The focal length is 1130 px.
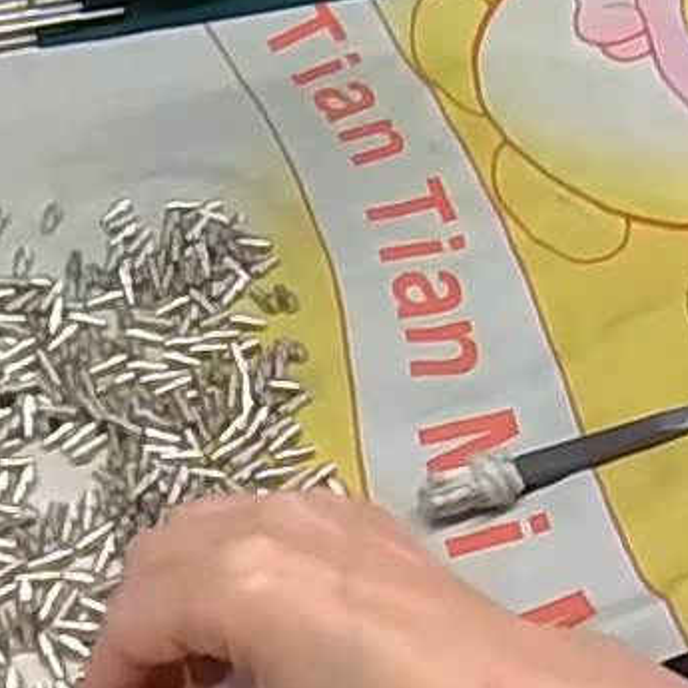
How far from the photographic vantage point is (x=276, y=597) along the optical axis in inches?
9.58

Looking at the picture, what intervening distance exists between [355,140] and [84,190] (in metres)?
0.109

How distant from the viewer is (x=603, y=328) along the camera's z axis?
1.331 feet

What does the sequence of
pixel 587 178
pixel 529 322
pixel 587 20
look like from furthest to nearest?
pixel 587 20, pixel 587 178, pixel 529 322

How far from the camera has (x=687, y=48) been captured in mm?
500

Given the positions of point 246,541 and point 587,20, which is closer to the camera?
point 246,541

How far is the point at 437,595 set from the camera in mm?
258

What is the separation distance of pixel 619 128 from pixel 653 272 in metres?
0.080

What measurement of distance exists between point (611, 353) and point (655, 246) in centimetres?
5.6

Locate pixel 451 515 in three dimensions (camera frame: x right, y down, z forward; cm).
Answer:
(3.3, 5.2, 35.1)

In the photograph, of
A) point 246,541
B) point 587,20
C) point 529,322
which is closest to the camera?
point 246,541

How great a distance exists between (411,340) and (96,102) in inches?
6.57

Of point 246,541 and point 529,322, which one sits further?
point 529,322

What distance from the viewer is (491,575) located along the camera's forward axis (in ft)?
1.137

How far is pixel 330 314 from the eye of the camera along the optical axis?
1.313 feet

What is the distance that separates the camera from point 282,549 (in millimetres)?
251

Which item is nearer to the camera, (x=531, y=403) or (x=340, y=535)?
(x=340, y=535)

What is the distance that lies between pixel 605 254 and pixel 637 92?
9.7 cm

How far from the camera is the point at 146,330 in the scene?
1.282ft

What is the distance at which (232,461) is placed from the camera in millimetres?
361

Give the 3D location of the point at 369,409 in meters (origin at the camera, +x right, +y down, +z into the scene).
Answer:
(0.009, 0.022, 0.378)

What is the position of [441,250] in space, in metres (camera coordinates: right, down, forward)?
(0.037, -0.035, 0.425)

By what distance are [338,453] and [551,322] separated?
0.096 m
